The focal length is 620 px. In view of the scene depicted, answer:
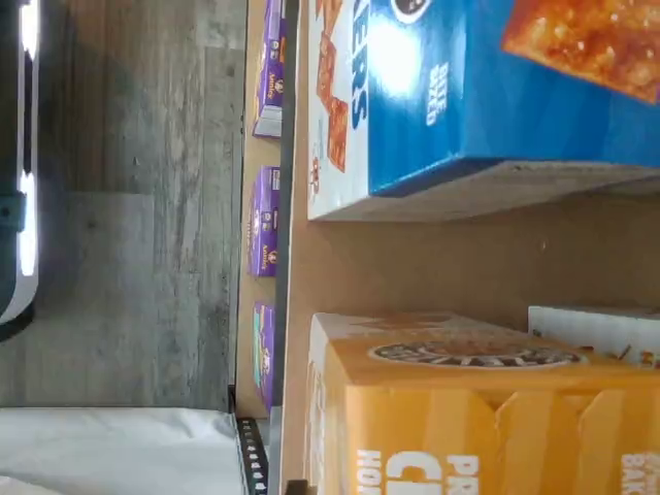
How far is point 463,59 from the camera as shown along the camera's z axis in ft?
0.418

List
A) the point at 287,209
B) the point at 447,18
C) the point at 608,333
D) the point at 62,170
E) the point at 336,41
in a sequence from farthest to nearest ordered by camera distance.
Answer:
the point at 62,170 → the point at 287,209 → the point at 608,333 → the point at 336,41 → the point at 447,18

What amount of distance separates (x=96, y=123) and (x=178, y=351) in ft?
1.275

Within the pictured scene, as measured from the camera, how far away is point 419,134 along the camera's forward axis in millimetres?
154

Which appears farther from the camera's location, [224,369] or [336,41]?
[224,369]

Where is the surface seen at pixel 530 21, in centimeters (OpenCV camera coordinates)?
(3.8, -4.7, 12.4)

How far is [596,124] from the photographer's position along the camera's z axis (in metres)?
0.125

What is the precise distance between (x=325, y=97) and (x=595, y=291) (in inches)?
7.91

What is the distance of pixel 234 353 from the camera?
1.038 meters

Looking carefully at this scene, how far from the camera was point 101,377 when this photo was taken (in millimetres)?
994

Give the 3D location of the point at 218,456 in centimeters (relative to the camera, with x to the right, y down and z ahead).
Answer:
(-18.6, 30.4, 96.2)

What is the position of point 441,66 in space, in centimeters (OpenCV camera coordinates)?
(2.3, -4.3, 14.0)

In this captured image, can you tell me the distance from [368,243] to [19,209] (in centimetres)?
46.5

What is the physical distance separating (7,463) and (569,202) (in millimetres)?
917

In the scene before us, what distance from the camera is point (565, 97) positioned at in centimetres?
12.4

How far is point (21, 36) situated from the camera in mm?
675

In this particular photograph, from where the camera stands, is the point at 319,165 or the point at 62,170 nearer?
the point at 319,165

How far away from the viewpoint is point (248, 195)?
0.978 m

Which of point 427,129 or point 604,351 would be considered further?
point 604,351

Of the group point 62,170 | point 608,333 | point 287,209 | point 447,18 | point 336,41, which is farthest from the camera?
point 62,170

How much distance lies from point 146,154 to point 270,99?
324 millimetres

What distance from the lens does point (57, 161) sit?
0.987 metres

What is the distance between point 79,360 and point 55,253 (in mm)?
173
